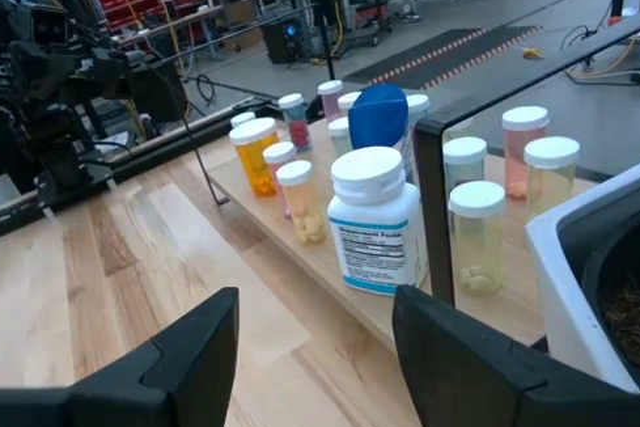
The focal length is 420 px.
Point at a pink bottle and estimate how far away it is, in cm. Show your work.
Position in the image: (526, 118)
Opposite edges: (524, 106), (524, 198)
Size in the image = 198 − 106 = 92 px
Physical size ≈ 6.3 cm
Distance = focal length × physical size / size in the image = 420 × 6.3 / 92 = 28.8 cm
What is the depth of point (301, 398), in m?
0.27
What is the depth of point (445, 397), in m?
0.08
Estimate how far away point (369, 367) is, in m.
0.28
